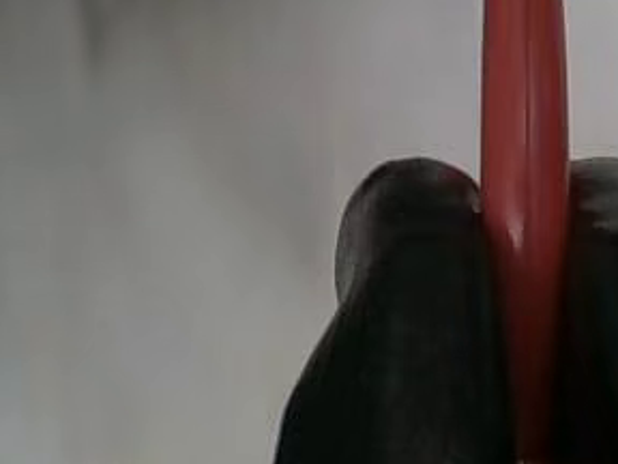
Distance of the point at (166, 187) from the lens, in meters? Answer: The depth is 0.860 m.
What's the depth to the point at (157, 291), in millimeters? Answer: Approximately 842 mm.
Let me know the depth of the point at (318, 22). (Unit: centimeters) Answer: 82.7 cm, roughly.
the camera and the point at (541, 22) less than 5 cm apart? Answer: no
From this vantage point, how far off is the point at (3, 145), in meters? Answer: Close to 0.965 m.
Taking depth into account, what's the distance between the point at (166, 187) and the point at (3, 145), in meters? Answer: Estimated: 0.216 m.
